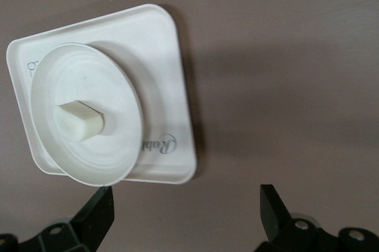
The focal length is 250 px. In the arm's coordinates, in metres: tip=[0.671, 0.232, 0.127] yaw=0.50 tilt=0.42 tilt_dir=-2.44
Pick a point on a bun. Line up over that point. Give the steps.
Bun: at (80, 121)
Spot straight below the gripper: (239, 130)
Gap right in the image ≈ -0.198 m
Gap up in the image ≈ 0.001 m
Image right, in the arm's axes = (cos(yaw), sin(yaw)) = (cos(0.50), sin(0.50)) = (0.878, 0.479)
Image up, in the arm's axes = (-sin(yaw), cos(yaw)) = (-0.479, 0.878)
Move = gap right × image right + gap up × image up = -0.198 × (0.878, 0.479) + 0.001 × (-0.479, 0.878) = (-0.174, -0.094) m
Target = tip + move = (0.671, 0.232) + (-0.174, -0.094) = (0.497, 0.138) m
Length of the move = √((-0.174)² + (-0.094)²) = 0.198 m
Lined up already (within 0.02 m)? 0.198 ≥ 0.02, so no
